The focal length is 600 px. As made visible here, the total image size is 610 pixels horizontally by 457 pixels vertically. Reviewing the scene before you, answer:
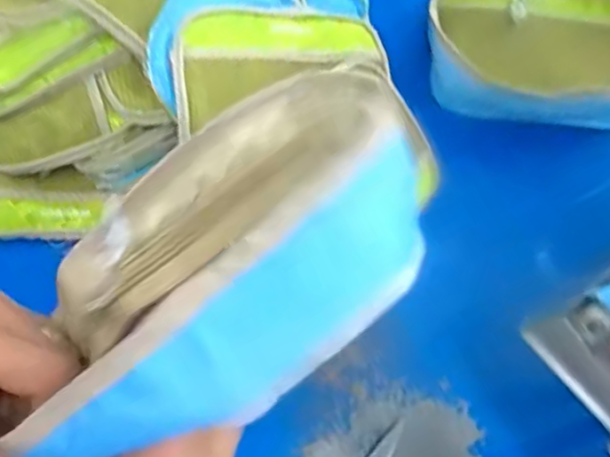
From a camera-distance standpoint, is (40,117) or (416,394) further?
(416,394)

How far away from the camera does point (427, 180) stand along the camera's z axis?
1.753ft

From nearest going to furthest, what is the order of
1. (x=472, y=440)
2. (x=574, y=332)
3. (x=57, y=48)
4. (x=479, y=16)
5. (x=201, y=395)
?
(x=201, y=395), (x=574, y=332), (x=57, y=48), (x=472, y=440), (x=479, y=16)

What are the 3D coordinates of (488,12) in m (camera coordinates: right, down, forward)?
(0.158, -0.189, 0.603)

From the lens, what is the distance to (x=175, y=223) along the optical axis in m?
0.29

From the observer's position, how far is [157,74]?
437 millimetres

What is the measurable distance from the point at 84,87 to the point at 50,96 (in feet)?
0.09

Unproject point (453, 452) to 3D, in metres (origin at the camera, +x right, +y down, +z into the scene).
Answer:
(0.113, 0.175, 0.480)

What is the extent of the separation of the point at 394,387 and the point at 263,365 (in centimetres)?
28.5

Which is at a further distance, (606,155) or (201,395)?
(606,155)

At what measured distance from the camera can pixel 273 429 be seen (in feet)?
1.58

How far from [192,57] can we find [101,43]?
0.216 feet

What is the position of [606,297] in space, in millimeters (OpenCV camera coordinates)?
(107, 27, 242)

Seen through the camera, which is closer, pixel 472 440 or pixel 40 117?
pixel 40 117

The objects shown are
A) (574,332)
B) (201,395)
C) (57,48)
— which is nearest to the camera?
(201,395)

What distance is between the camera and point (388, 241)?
0.24 metres

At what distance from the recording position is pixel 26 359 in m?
0.25

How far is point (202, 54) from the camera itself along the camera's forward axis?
444 mm

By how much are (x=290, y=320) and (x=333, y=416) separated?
273 mm

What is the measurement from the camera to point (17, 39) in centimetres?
40.1

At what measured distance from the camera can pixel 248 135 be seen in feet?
0.96

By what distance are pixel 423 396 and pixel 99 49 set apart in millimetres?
360

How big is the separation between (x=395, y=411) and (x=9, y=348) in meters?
0.32
